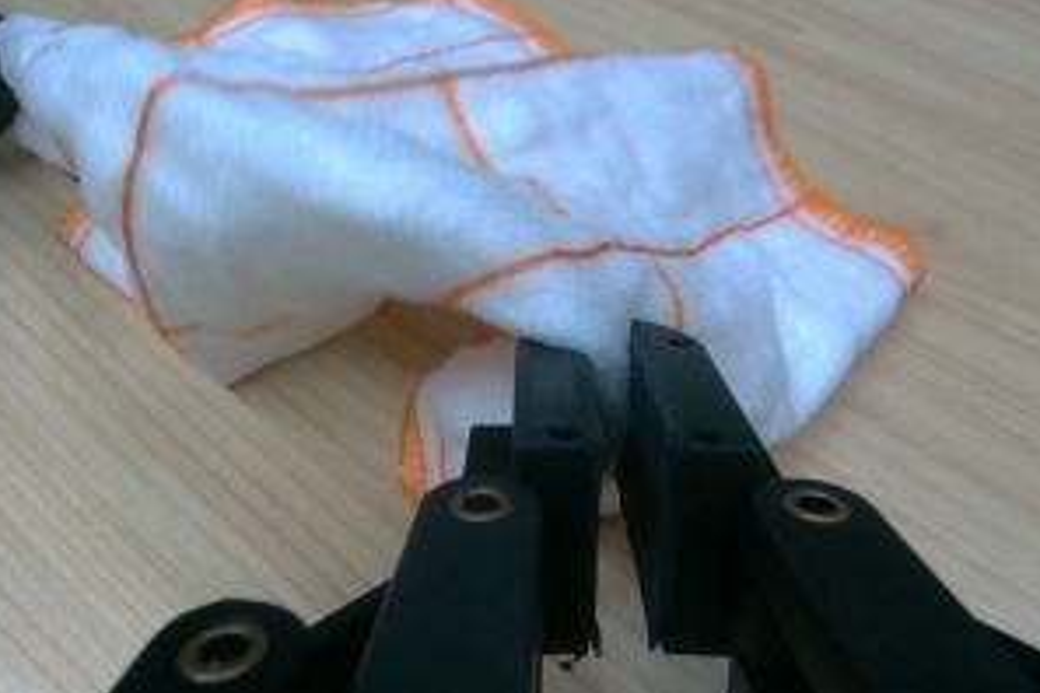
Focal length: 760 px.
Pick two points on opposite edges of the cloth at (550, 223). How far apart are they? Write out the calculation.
Actual span ≈ 17.7 cm
Edge pixels: (94, 267), (826, 197)
Span in the image = √((826 − 94)² + (267 − 197)²) = 735 px
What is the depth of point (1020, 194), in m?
0.21
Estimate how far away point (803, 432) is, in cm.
15.3
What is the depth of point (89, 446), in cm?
15.0
